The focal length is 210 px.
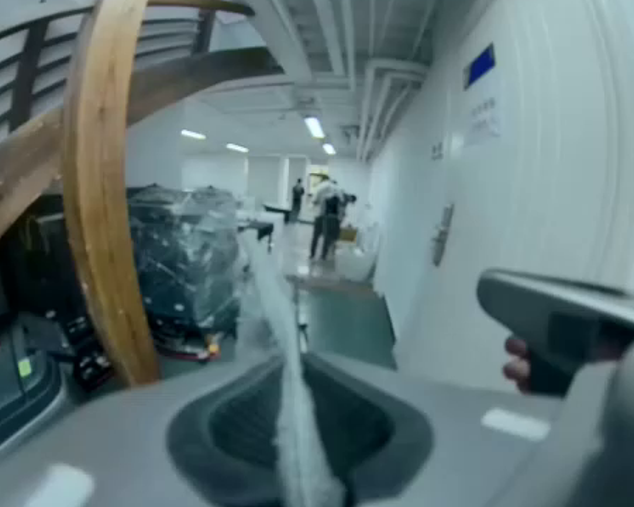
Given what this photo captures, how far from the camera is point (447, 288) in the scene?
0.934 m

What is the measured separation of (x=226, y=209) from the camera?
1.241 metres

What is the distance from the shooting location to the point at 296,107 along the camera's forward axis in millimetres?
3044

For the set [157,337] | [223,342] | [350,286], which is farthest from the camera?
[350,286]

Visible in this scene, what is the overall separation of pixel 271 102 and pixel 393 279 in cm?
321.5

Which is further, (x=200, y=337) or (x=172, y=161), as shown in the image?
(x=172, y=161)

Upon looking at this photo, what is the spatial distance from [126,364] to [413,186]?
7.196ft

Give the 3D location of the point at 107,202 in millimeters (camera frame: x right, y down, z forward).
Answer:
(-573, -143, 416)

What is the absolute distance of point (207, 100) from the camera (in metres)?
2.781

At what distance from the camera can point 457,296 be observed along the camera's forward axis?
821 millimetres

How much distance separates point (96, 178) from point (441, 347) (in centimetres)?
137.1

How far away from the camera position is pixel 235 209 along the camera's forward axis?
4.690 feet

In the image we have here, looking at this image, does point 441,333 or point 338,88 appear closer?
point 441,333

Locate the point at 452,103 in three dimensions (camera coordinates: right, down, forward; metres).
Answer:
(0.778, -0.819, 0.949)

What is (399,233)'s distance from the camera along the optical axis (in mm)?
2095

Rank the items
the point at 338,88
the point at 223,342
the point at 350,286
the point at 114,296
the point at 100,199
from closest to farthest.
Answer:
the point at 100,199
the point at 114,296
the point at 223,342
the point at 338,88
the point at 350,286

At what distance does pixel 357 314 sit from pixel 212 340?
56.35 inches

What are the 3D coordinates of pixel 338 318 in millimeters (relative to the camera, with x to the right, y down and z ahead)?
(215, 626, 1999)

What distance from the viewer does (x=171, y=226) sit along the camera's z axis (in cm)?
89.3

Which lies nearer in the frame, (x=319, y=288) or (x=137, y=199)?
(x=137, y=199)

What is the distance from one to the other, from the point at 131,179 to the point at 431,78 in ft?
8.979

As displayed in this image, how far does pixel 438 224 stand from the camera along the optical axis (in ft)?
3.510

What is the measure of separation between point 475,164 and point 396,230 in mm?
1493
